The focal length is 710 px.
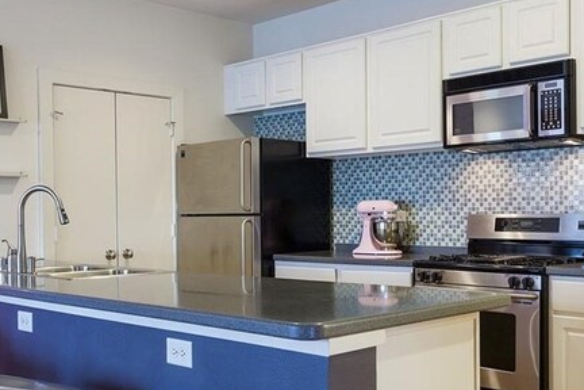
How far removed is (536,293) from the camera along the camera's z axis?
3.30 meters

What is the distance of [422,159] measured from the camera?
4457 mm

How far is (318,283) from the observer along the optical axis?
96.1 inches

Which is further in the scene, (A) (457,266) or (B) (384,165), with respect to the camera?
(B) (384,165)

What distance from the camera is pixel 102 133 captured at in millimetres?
4596

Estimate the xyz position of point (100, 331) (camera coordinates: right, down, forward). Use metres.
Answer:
(-0.62, 0.44, 2.26)

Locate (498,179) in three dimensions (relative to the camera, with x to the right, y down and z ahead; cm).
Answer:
(118, -9, 408)

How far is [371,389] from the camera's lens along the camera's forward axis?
1699mm

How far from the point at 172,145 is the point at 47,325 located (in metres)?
2.61

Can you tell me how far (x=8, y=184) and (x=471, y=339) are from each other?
3020 mm

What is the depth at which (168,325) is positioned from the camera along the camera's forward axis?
6.50 ft

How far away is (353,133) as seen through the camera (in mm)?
4368

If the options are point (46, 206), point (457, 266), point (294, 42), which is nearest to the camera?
point (457, 266)

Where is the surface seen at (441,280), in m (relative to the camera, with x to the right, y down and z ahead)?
(0.76, 0.44, 3.63)

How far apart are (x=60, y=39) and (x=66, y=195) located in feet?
3.13

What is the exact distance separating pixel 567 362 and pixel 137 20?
11.0 ft

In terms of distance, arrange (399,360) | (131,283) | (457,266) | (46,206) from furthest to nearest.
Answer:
(46,206)
(457,266)
(131,283)
(399,360)

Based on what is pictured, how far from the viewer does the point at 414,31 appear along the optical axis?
4047 mm

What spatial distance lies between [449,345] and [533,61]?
6.69 feet

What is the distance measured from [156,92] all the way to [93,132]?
540 millimetres

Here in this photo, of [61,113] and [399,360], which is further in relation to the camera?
[61,113]

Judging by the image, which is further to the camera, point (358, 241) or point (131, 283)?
point (358, 241)

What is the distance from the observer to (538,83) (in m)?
3.51
